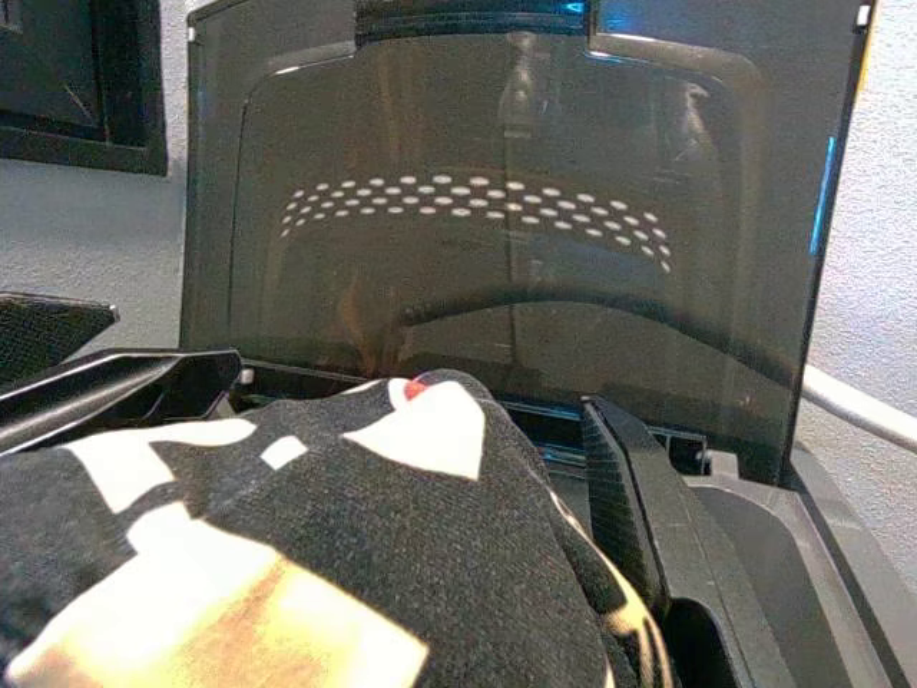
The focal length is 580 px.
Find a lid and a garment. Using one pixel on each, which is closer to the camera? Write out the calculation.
Lid: pixel (562, 201), depth ~ 35.3 cm
Garment: pixel (367, 536), depth ~ 5.6 cm
Comparison: 5.6 < 35.3
Closer: garment
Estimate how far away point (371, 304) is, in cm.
40.7
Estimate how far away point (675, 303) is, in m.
0.34
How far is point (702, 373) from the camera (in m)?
0.34
